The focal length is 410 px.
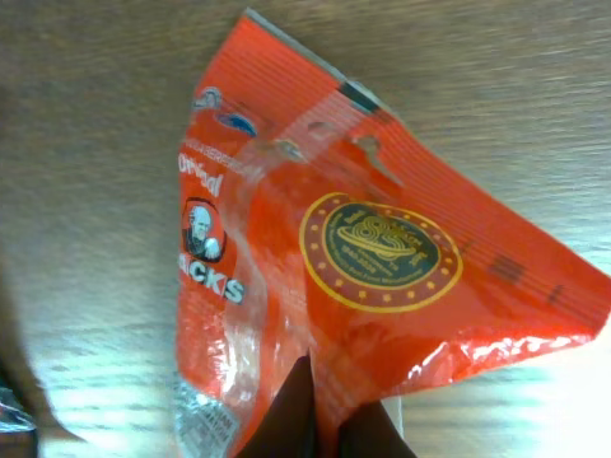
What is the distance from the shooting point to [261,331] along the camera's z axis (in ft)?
0.34

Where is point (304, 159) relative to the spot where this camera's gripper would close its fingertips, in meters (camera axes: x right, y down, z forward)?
(-0.004, -0.053, 0.014)

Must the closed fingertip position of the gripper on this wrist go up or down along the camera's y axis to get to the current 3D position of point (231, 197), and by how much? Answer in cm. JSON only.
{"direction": "up", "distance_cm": 4.2}

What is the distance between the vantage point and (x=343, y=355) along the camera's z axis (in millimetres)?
72

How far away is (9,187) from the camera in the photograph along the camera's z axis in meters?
0.15

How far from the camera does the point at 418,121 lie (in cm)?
12.4

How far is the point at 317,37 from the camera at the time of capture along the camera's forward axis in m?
0.12

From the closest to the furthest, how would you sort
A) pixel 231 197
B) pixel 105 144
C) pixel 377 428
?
pixel 377 428, pixel 231 197, pixel 105 144

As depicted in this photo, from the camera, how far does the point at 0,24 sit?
13.5 cm

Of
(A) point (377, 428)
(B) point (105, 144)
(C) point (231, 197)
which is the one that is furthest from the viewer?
(B) point (105, 144)

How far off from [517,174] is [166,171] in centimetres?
11.3

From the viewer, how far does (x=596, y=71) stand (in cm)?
11.3

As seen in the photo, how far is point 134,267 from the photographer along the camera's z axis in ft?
0.49

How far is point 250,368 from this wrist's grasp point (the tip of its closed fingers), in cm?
2.3

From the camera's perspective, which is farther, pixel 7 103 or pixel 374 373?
pixel 7 103

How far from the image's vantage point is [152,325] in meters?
0.16

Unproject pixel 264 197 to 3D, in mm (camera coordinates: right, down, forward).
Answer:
(-10, -7, 98)

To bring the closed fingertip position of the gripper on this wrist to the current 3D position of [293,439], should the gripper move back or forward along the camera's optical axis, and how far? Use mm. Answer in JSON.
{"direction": "back", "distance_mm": 36}

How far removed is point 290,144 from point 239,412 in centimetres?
7.5

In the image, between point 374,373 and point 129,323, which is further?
point 129,323

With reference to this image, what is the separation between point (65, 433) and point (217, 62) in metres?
0.16

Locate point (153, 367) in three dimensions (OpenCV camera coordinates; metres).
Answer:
(-0.058, 0.053, 0.161)

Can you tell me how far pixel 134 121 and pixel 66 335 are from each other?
0.09m

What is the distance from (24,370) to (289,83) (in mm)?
155

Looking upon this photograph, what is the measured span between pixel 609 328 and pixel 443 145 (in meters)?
0.08

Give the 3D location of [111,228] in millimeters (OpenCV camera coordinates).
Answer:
(-68, 0, 148)

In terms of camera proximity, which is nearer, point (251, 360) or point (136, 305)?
point (251, 360)
